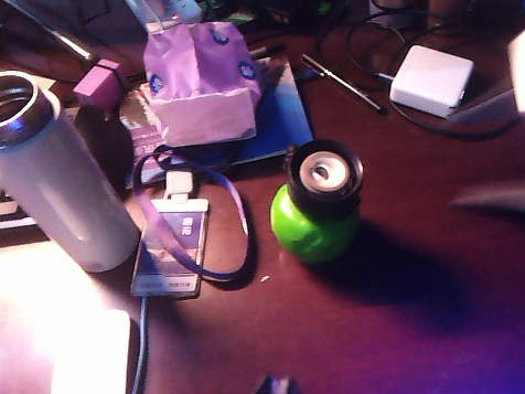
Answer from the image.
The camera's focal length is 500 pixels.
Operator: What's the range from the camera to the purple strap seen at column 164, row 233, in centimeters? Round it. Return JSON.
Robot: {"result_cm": 49}
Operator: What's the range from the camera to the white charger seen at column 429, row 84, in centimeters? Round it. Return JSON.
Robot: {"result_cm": 58}
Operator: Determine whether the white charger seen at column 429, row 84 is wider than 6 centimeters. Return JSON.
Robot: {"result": true}
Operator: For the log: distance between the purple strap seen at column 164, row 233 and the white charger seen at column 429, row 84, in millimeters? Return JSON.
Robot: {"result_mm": 332}
